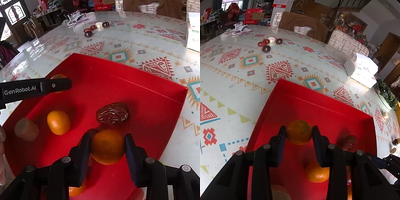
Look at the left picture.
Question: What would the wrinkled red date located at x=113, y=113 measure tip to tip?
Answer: 43 mm

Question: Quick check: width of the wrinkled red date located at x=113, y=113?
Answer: 28 mm

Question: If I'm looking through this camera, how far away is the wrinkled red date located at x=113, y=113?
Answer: 152 mm

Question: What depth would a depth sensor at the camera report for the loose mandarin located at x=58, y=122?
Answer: 152 mm

